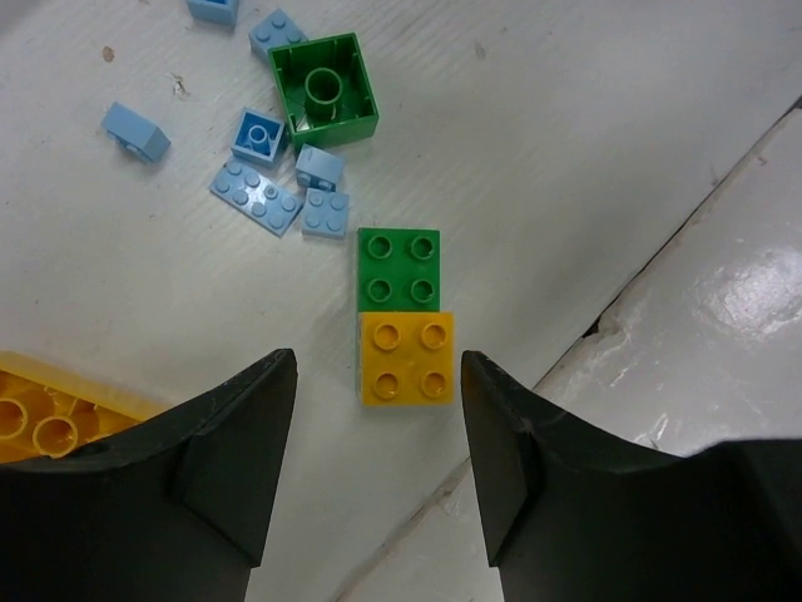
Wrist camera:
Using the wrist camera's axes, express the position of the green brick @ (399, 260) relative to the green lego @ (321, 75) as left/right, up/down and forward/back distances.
2.7 cm to the right, 6.3 cm down, 1.3 cm forward.
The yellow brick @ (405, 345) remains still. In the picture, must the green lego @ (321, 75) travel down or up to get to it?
Down.
